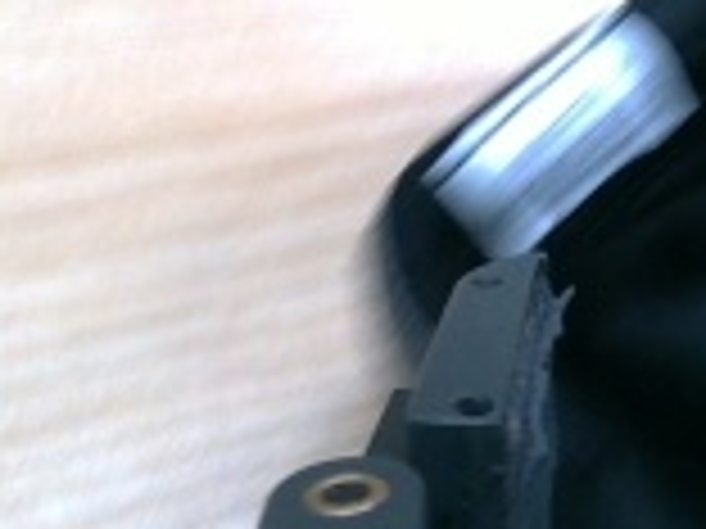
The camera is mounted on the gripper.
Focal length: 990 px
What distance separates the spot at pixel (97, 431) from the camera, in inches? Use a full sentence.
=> From the viewpoint of this photo, the spot at pixel (97, 431) is 6.5in away.
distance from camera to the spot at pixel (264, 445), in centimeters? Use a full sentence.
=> Looking through the camera, the spot at pixel (264, 445) is about 16.5cm away.
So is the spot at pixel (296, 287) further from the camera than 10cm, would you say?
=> Yes.
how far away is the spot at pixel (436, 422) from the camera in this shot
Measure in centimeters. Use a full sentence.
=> The spot at pixel (436, 422) sits 7.4cm from the camera.
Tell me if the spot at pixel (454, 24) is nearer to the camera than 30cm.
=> Yes.
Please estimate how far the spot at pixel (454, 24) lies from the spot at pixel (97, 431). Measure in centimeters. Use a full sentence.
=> The vector from the spot at pixel (454, 24) to the spot at pixel (97, 431) has a length of 11.5cm.
